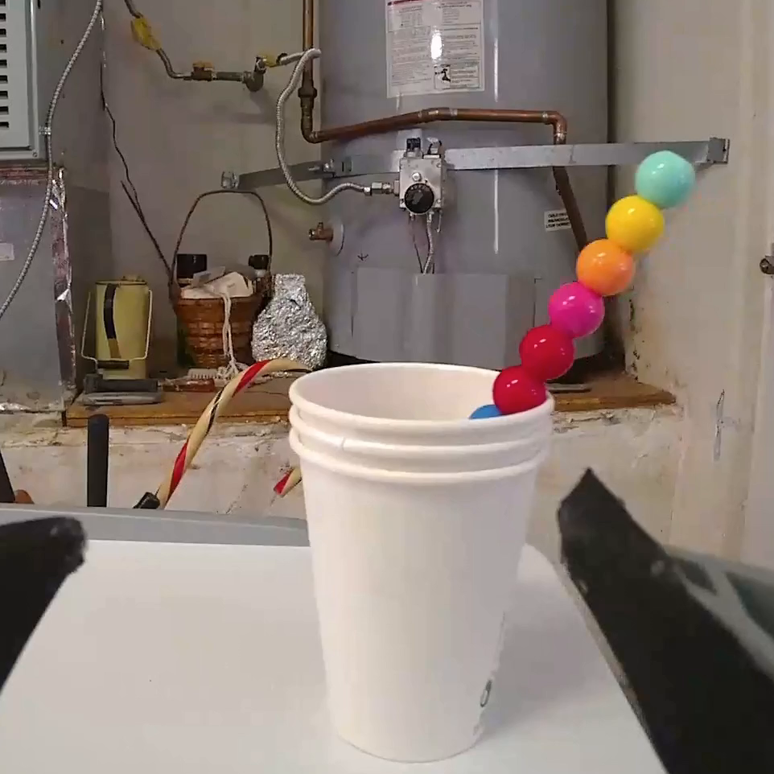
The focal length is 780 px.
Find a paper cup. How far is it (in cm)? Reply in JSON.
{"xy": [417, 487], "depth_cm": 23.2}
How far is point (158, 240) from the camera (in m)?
2.01
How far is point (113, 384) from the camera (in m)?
1.50
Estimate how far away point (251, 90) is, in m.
1.98
